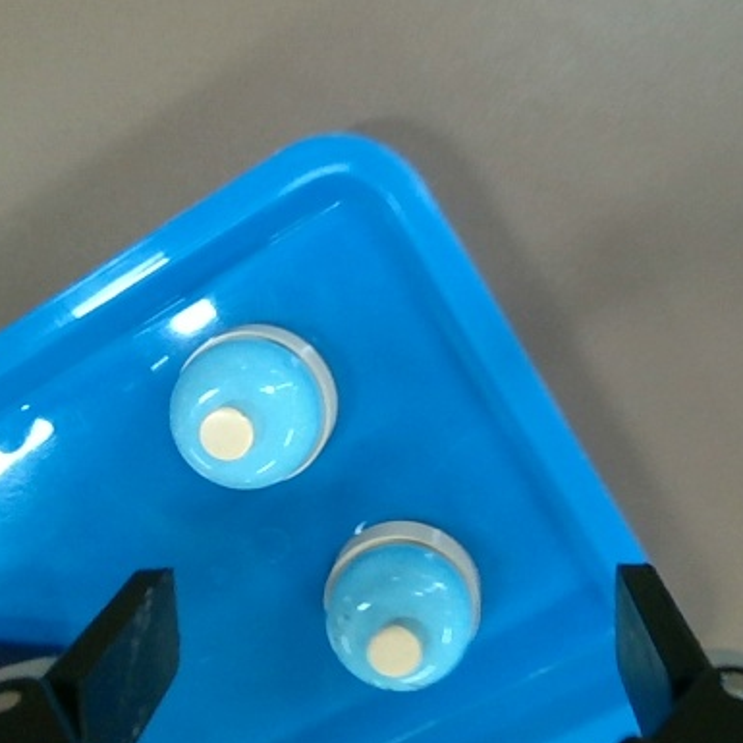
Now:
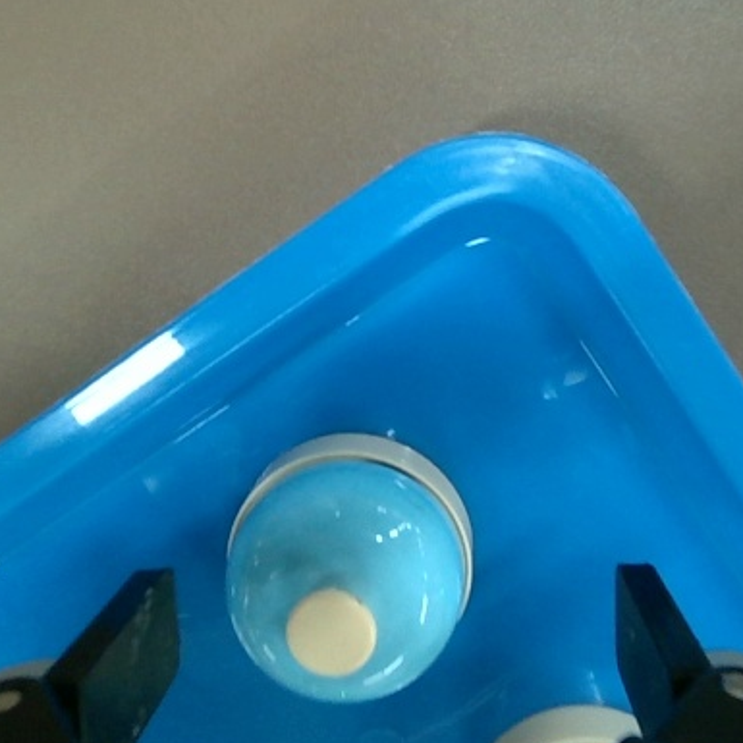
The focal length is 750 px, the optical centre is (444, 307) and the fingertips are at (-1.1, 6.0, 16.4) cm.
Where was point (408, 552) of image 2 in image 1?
[285, 400]
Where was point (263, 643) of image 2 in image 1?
[187, 441]
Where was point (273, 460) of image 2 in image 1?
[210, 336]
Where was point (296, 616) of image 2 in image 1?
[207, 421]
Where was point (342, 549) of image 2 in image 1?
[242, 389]
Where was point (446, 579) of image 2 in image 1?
[308, 421]
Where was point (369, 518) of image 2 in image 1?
[264, 375]
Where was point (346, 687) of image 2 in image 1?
[233, 471]
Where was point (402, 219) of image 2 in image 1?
[283, 184]
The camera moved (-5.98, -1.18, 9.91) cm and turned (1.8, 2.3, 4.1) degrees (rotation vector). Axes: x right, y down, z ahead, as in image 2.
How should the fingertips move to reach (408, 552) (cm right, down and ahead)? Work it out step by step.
Same point in image 1: (285, 400)
Lens distortion: small
With the camera's turn undone = (285, 400) rotated by (-1.8, -2.3, -4.1) degrees = (260, 437)
Parallax in x = 260 - 408 = -148 px
Pixels from centre = 260 - 444 = -184 px
Depth = (focal length * move right - pixels from centre * move ahead) / parallax = (750 * (-5.98) - (-184) * 9.91) / (-148) = (-4485 - (-1823.44)) / (-148) = -2661.56 / (-148) = 18.0 cm
Right of the camera = (x - centre x) * depth / focal length = (408 - 444) * 18.0 / 750 = -0.9 cm
Down from the camera = (y - centre y) * depth / focal length = (552 - 307) * 18.0 / 750 = 5.9 cm
Offset = (right, down, depth) - fingertips = (-0.9, 5.9, 18.0) - (-1.1, 6.0, 16.4) = (0.2, -0.1, 1.6) cm
Between the fingers? no
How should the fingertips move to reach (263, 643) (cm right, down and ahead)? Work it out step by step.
Same point in image 1: (187, 441)
Lens distortion: small
With the camera's turn undone = (187, 441) rotated by (-1.8, -2.3, -4.1) degrees = (162, 487)
Parallax in y = 487 - 643 = -156 px
Pixels from centre = 487 - 307 = 180 px
Depth = (focal length * move down - pixels from centre * move ahead) / parallax = (750 * (-1.18) - 180 * 9.91) / (-156) = (-885 - 1783.8) / (-156) = -2668.8 / (-156) = 17.1 cm
Right of the camera = (x - centre x) * depth / focal length = (263 - 444) * 17.1 / 750 = -4.1 cm
Down from the camera = (y - centre y) * depth / focal length = (643 - 307) * 17.1 / 750 = 7.7 cm
Offset = (right, down, depth) - fingertips = (-4.1, 7.7, 17.1) - (-1.1, 6.0, 16.4) = (-3.0, 1.7, 0.7) cm
Between the fingers? maybe
